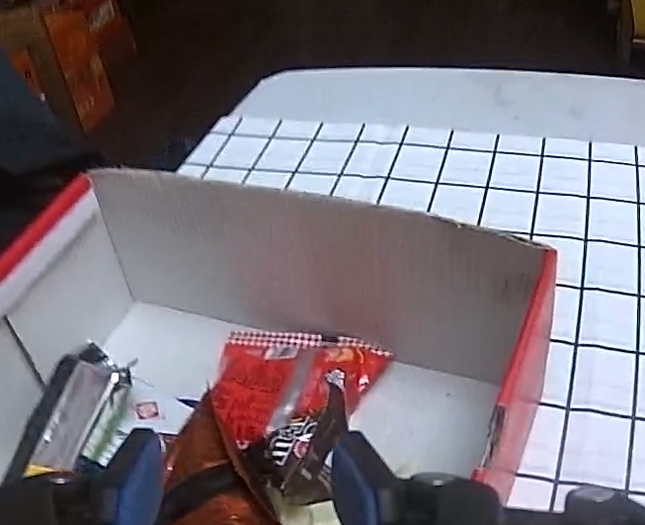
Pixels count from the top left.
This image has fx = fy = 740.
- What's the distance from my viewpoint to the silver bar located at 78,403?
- The depth of the silver bar located at 78,403 is 36.9 centimetres.
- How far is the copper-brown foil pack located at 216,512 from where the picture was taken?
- From the viewpoint of this photo, the copper-brown foil pack located at 216,512 is 29.2 centimetres away.
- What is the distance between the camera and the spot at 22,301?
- The photo places the spot at 22,301 at a depth of 39.2 centimetres.
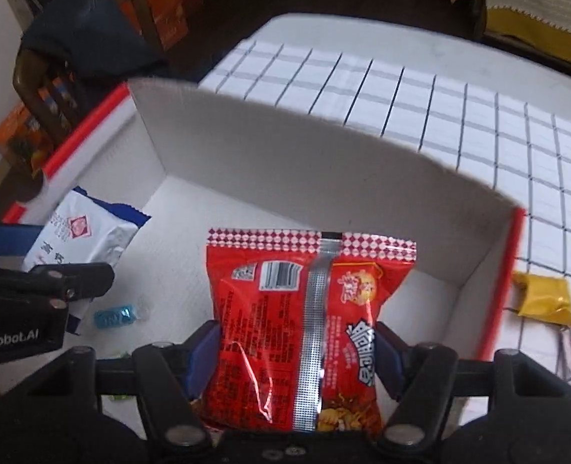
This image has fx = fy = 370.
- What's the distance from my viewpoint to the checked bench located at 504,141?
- The depth of the checked bench located at 504,141 is 32.5 centimetres.
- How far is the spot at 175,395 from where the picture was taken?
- From the viewpoint of this photo, the spot at 175,395 is 6.9 centimetres away.
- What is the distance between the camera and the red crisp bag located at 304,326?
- The photo places the red crisp bag located at 304,326 at a depth of 14.0 centimetres.
